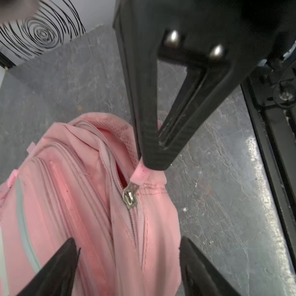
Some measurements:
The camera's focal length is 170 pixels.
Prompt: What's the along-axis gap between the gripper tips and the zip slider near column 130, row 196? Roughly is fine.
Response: 0.03m.

